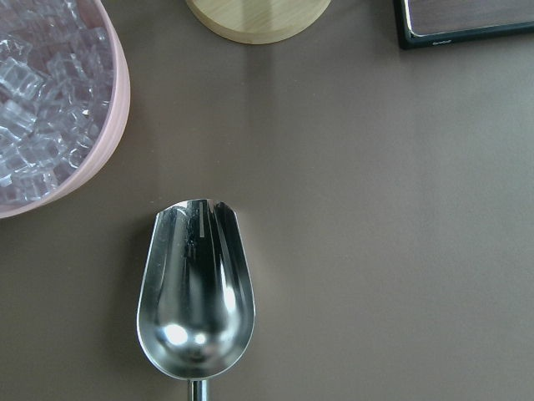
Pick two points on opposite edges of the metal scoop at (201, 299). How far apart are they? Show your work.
Physical span ≈ 9.5 cm
Endpoints: (139, 299), (254, 299)
Span in pixels = 254 - 139 = 115 px
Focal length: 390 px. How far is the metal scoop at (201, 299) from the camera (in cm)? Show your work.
Depth = focal length · physical span / span in pixels = 390 · 9.5 / 115 = 32.2 cm
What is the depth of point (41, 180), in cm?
28.7
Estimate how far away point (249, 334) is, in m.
0.308
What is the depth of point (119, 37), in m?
0.359
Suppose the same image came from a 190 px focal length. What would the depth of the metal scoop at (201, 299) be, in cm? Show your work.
Depth = focal length · physical span / span in pixels = 190 · 9.5 / 115 = 15.7 cm
